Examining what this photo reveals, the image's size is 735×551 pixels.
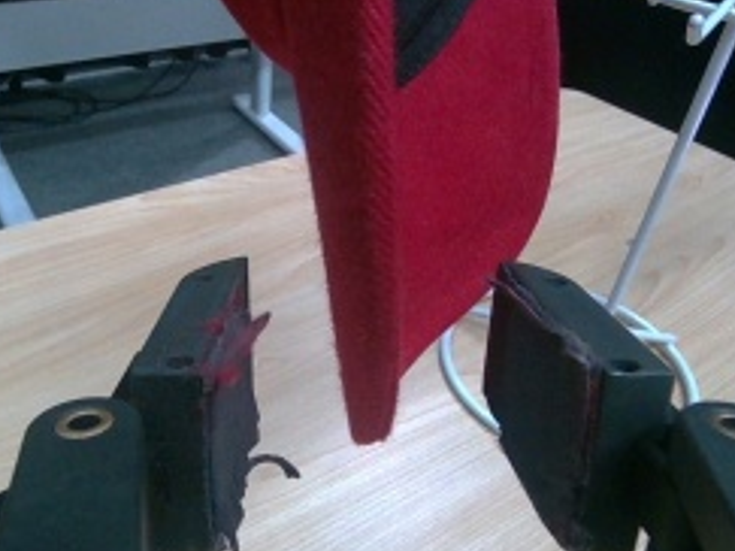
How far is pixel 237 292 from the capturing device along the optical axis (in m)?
0.10

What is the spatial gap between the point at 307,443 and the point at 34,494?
0.824 ft

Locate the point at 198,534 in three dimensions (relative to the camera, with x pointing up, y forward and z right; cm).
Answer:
(-3.1, 7.7, -2.1)

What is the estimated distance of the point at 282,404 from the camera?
31.9 cm

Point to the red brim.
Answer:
(412,189)

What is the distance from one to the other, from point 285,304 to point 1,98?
6.001 feet

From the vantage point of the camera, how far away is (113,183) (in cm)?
155.7

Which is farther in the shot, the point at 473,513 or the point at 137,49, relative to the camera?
the point at 137,49

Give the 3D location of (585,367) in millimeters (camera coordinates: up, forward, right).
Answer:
(-11, 78, 25)

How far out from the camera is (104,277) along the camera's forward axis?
37.8 centimetres

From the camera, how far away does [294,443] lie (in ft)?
0.99

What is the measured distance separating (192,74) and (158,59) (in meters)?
0.12

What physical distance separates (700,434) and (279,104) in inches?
80.56

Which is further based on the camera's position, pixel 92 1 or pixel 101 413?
pixel 92 1

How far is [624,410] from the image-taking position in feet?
0.25

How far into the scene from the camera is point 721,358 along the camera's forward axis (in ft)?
1.28

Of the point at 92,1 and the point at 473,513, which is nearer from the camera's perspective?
the point at 473,513

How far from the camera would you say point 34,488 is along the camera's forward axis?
0.06 metres
